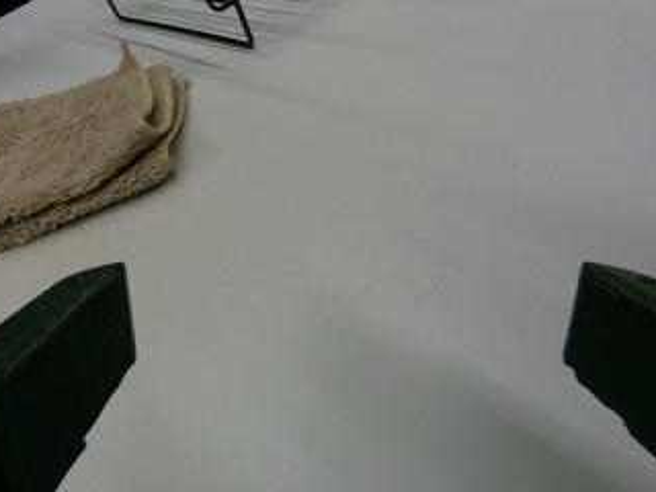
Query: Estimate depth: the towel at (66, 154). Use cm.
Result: 24.1
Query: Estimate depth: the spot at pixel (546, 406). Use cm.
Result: 12.6
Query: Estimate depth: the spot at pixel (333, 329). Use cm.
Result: 15.5
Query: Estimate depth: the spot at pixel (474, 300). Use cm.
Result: 15.1
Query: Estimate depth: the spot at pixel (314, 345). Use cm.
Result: 15.3
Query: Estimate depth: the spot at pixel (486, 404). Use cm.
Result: 12.9
